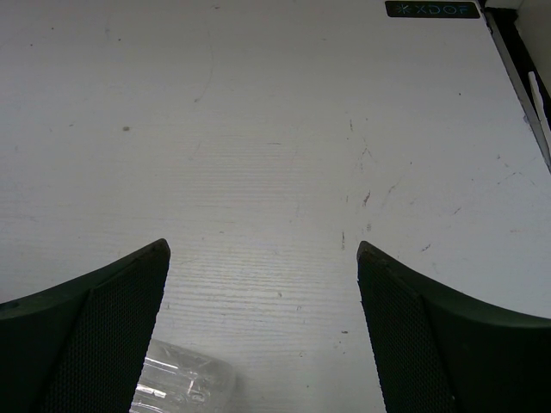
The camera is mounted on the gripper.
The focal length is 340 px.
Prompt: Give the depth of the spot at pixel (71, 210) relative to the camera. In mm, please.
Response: About 281 millimeters from the camera.

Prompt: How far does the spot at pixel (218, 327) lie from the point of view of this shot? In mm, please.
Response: Roughly 236 millimeters from the viewpoint.

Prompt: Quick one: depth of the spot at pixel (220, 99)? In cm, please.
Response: Its depth is about 33.9 centimeters.

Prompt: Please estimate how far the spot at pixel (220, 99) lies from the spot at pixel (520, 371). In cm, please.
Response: approx 33.1 centimeters

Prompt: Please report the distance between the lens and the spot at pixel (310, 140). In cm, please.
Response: 31.3 centimeters.

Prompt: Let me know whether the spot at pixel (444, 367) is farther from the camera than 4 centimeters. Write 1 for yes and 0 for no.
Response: 1

